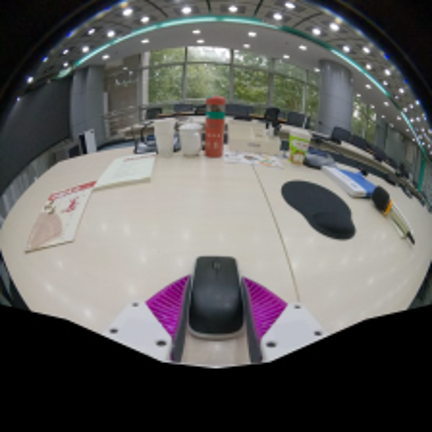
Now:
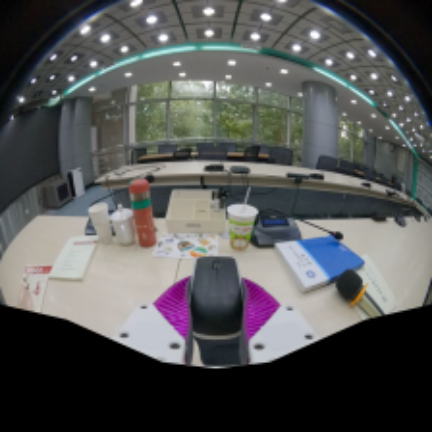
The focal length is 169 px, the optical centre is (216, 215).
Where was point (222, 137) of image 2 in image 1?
[239, 101]
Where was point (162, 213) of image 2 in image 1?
hidden
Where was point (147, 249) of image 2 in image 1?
[216, 158]
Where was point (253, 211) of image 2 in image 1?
[308, 134]
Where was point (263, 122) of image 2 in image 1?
[276, 91]
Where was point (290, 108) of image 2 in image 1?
[306, 81]
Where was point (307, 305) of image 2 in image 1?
[358, 204]
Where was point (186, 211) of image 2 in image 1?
[244, 134]
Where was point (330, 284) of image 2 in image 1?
[367, 199]
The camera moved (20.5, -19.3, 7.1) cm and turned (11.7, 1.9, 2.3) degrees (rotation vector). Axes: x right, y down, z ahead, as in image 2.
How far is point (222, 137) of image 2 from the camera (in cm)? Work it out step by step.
Match in image 1: (239, 101)
Lens distortion: too large to triangulate
Estimated depth ~ 486.6 cm
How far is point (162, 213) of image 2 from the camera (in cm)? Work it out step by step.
Match in image 1: hidden, so can't triangulate
Estimated depth ~ 196.1 cm
